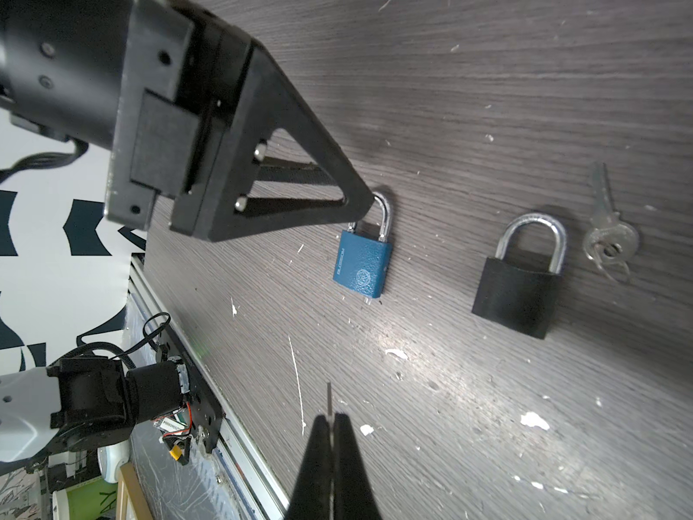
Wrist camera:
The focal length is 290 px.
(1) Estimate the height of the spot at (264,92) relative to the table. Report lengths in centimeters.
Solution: Measured up from the table, the spot at (264,92) is at 11.0 cm.
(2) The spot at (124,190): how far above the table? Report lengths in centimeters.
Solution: Relative to the table, the height of the spot at (124,190) is 14.2 cm.
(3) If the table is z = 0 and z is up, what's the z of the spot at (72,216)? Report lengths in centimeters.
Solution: Relative to the table, the height of the spot at (72,216) is 9.1 cm.
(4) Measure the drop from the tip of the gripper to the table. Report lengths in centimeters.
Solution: The tool tip's height over the table is 9.9 cm.
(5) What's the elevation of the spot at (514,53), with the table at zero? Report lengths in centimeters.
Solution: Relative to the table, the height of the spot at (514,53) is 0.0 cm.
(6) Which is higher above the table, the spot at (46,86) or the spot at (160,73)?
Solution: Of the spot at (46,86) and the spot at (160,73), the spot at (46,86) is higher.
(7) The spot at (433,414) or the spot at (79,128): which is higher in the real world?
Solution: Of the spot at (433,414) and the spot at (79,128), the spot at (79,128) is higher.
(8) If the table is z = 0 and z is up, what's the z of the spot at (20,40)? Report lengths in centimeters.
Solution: Relative to the table, the height of the spot at (20,40) is 16.4 cm.
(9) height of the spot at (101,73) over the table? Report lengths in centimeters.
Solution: Measured up from the table, the spot at (101,73) is at 14.7 cm.
